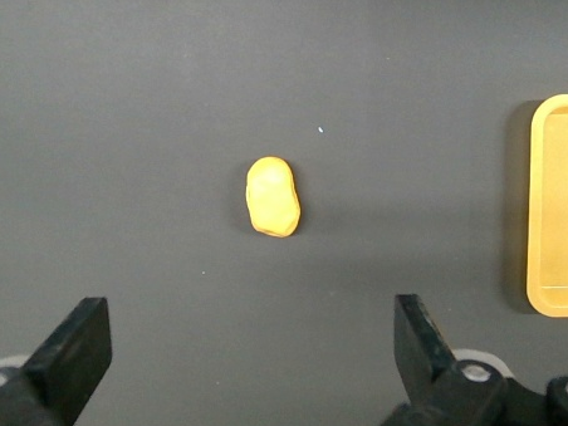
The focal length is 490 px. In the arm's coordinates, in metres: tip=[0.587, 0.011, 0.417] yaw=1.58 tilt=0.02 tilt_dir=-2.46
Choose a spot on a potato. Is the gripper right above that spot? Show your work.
Potato: pixel (273, 196)
Where the gripper would land: (280, 174)
Error right in the picture ~ -0.009 m
Error up in the picture ~ -0.024 m
Picture right, in the arm's axes = (cos(yaw), sin(yaw)) = (cos(1.58), sin(1.58)) = (-0.009, 1.000)
Picture up, in the arm's axes = (-sin(yaw), cos(yaw)) = (-1.000, -0.009)
Move = error right * picture right + error up * picture up = -0.009 * (-0.009, 1.000) + (-0.024) * (-1.000, -0.009) = (0.024, -0.009) m
Goal = tip + move = (0.587, 0.011) + (0.024, -0.009) = (0.611, 0.002) m
Length of the move = sqrt(0.024**2 + (-0.009)**2) = 0.026 m
Lined up (within 0.02 m)? 0.026 >= 0.02, so no
